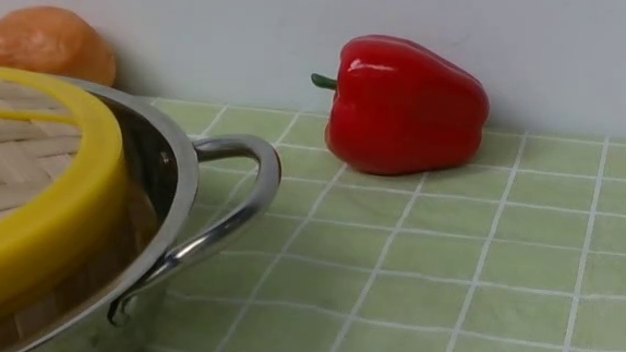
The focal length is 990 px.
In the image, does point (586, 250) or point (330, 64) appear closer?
point (586, 250)

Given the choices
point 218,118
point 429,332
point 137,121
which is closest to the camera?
point 429,332

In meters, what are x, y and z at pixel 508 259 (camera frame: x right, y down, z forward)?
(0.095, 0.041, 0.476)

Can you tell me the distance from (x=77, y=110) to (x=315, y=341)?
138mm

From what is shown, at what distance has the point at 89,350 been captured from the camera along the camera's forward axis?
36.1 centimetres

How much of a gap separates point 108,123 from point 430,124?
0.613 ft

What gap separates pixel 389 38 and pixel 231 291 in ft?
0.576

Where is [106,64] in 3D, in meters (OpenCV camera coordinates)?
(-0.126, -0.068, 0.641)

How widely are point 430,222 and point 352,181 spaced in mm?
63

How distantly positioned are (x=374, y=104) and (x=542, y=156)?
0.363 feet

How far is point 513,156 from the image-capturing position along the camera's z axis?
1.873 feet

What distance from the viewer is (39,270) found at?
35.1 centimetres

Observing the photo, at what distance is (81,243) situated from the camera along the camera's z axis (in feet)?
1.212

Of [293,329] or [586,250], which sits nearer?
[293,329]

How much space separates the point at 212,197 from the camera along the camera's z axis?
549mm

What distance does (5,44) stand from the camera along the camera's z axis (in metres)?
0.606

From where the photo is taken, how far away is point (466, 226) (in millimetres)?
506

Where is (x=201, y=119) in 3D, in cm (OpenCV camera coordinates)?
(-6.9, -3.5, 64.0)

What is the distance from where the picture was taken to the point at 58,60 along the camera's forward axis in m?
0.605

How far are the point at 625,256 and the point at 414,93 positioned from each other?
0.466 feet

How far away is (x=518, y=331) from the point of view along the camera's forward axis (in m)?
0.423

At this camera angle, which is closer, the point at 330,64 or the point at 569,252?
the point at 569,252

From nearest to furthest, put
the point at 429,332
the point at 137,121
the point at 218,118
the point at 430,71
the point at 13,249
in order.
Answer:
the point at 13,249, the point at 429,332, the point at 137,121, the point at 430,71, the point at 218,118
